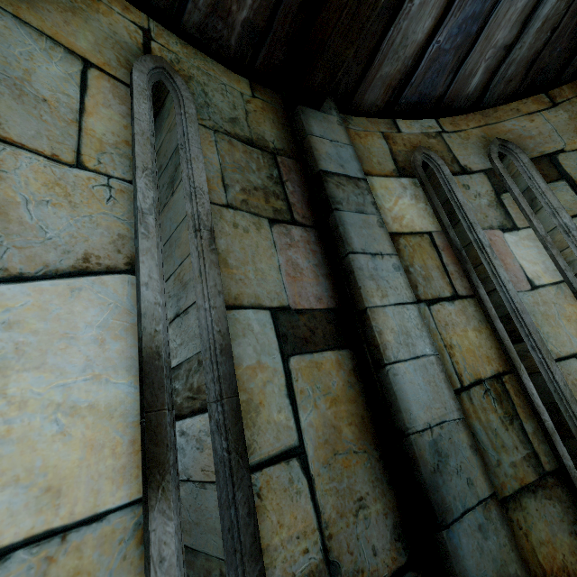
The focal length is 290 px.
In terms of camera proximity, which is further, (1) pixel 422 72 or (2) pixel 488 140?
(2) pixel 488 140

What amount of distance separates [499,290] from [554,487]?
1395mm

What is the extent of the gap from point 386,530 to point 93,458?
4.32ft

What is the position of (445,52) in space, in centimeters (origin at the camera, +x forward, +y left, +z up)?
(260, -142, 212)

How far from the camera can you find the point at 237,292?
4.75ft

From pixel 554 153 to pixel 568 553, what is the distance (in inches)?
135

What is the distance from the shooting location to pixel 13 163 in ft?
3.23

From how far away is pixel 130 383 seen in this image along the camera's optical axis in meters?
0.97

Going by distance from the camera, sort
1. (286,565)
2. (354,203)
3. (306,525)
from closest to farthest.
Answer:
(286,565), (306,525), (354,203)

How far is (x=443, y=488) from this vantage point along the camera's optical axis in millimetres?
1460

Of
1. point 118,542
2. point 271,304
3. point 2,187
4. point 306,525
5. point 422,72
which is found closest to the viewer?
point 118,542

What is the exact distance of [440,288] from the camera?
7.62 feet

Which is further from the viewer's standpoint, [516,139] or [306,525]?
[516,139]

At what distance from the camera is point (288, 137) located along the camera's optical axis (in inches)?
93.7

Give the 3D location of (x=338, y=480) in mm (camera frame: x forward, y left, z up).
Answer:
(1335, -232, -886)

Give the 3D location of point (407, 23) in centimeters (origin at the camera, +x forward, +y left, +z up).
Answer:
(232, -95, 213)

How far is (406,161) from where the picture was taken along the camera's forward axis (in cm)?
291

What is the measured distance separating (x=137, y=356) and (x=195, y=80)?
6.32ft

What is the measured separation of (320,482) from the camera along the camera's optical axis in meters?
1.28

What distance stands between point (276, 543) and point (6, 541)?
81 centimetres

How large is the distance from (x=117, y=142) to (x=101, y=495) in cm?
139

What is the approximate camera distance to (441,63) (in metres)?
2.68

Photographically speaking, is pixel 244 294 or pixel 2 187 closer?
pixel 2 187
